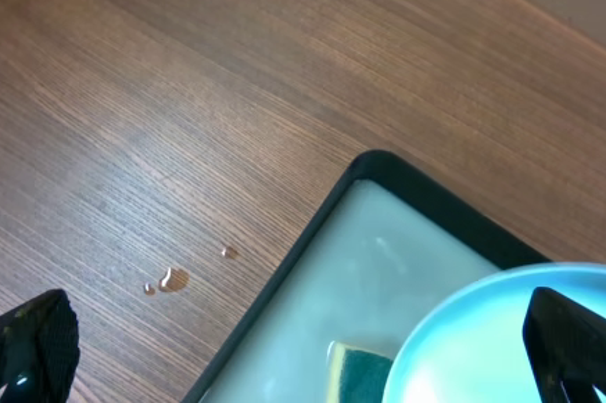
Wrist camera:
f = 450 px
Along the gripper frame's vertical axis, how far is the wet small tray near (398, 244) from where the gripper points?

Down by 13.5 centimetres.

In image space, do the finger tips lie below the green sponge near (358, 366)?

No.

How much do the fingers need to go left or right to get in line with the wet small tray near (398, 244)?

Right by 7.2 centimetres.

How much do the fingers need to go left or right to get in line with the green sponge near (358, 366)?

Right by 3.5 centimetres.

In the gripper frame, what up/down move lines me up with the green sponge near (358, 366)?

Down by 16.2 centimetres.

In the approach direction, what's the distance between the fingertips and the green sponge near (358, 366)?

11.6 centimetres.

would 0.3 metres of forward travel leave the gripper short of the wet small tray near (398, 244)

No.

